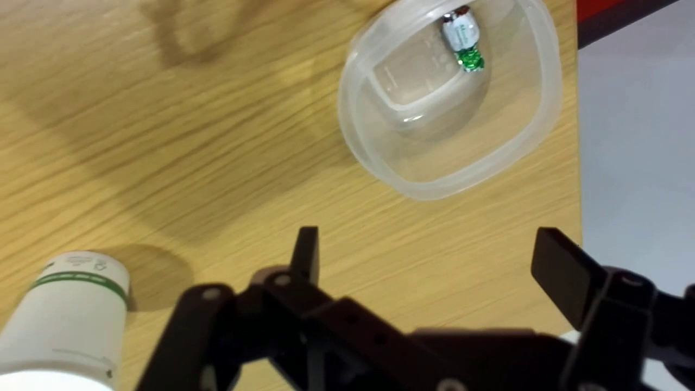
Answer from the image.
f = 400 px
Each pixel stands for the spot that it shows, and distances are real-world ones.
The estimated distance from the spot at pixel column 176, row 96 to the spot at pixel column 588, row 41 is 117.2 centimeters.
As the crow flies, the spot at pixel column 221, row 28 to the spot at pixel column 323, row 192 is 14.5 centimeters.
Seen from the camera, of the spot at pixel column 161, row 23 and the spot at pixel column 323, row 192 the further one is the spot at pixel column 323, row 192.
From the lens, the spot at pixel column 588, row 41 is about 107.7 centimeters away.
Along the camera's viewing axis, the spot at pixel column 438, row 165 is 33.7 centimeters out.
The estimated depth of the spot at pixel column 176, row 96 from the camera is 25.4 centimeters.
